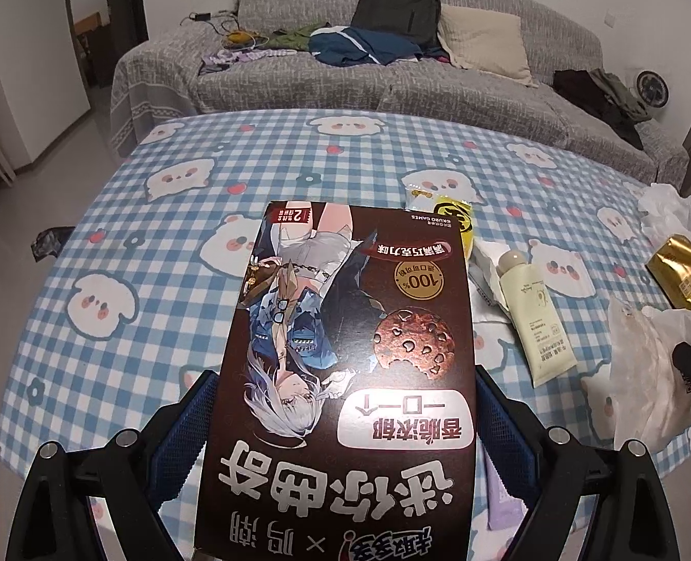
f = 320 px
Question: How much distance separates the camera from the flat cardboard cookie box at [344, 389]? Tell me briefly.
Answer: The distance from the camera to the flat cardboard cookie box at [344, 389] is 97 mm.

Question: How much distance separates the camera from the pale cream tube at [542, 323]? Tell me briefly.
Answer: The distance from the camera to the pale cream tube at [542, 323] is 244 mm.

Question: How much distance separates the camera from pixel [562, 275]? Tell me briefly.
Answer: The distance from the camera to pixel [562, 275] is 298 mm.

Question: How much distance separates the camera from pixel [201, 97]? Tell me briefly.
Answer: The distance from the camera to pixel [201, 97] is 804 mm.

